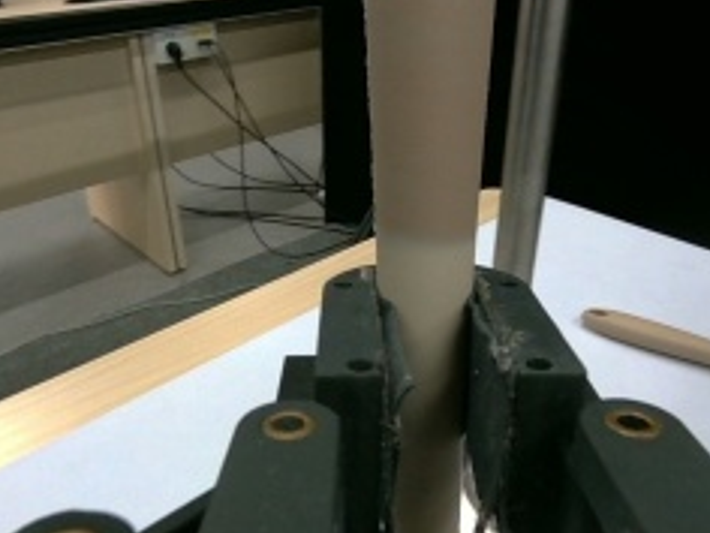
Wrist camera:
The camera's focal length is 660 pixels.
Question: What's the camera depth reading for the spot at pixel <305, 127> in cm? No need to be exact. Don't use digits.
Answer: two hundred nine centimetres

Question: Give the depth of the spot at pixel <239, 230> relative to the camera. (Unit: cm) No need to be exact. Don't use digits.
Answer: two hundred twenty-seven centimetres

Question: Determine whether the spot at pixel <311, 251> or the spot at pixel <148, 109> is closer to the camera.
Answer: the spot at pixel <148, 109>

Question: The spot at pixel <302, 146> is less than 400 centimetres from camera, true? True or false?
Answer: true

Question: Compute the depth of the spot at pixel <494, 170> in camera coordinates. (Unit: cm) No need to be exact. Don't use digits.
Answer: one hundred forty-eight centimetres

Question: What's the camera's distance to the spot at pixel <374, 308> in cm? No need to be exact. Don't use digits.
Answer: nine centimetres

